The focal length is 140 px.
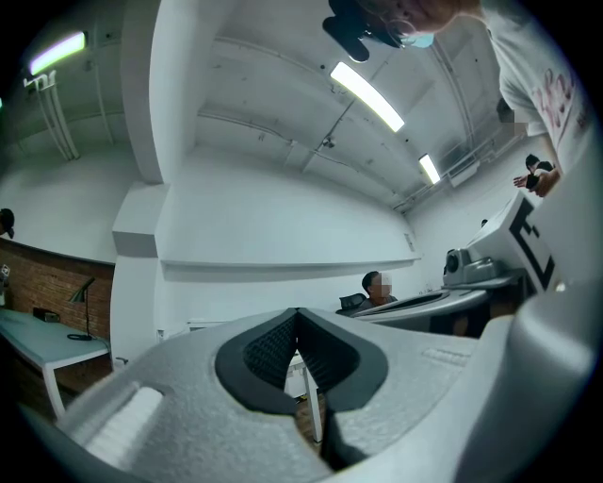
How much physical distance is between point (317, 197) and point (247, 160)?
1.211 metres

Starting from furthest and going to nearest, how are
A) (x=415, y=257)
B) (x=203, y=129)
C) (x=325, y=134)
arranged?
(x=415, y=257), (x=325, y=134), (x=203, y=129)

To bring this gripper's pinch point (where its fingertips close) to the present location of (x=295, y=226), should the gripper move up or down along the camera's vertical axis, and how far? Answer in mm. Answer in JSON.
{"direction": "up", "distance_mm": 196}

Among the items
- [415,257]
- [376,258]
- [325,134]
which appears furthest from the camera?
[415,257]

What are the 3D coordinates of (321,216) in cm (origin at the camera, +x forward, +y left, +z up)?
(207.4, -31.6, 32.6)

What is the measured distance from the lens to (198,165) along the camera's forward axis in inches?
56.18

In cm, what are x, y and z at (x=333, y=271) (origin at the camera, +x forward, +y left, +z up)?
(192.9, -45.6, -45.9)

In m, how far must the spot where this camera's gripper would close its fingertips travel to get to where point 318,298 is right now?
1.680

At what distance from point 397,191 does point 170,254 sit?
15.862 feet

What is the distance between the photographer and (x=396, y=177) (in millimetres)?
3146

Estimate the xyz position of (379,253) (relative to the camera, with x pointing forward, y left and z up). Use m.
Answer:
(2.453, -1.475, -0.279)

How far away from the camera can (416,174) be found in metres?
2.997

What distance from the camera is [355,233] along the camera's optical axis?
233.1cm

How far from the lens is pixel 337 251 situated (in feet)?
6.278

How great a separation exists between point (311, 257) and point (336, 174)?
6.258ft

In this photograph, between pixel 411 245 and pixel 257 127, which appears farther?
pixel 411 245

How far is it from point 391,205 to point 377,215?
135.7 cm

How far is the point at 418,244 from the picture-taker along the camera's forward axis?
12.863ft

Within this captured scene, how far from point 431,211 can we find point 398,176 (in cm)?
190.6

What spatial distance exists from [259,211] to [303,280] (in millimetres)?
957

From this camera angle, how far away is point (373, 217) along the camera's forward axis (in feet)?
9.817

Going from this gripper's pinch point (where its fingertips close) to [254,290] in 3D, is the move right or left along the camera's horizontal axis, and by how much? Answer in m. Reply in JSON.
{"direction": "left", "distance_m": 0.461}

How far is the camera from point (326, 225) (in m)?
2.030

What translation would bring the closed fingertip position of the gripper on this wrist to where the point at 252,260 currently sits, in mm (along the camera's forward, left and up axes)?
(1175, 462, -157)

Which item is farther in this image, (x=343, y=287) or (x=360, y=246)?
(x=360, y=246)

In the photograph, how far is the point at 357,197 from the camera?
118.39 inches

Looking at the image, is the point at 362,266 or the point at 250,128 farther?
the point at 362,266
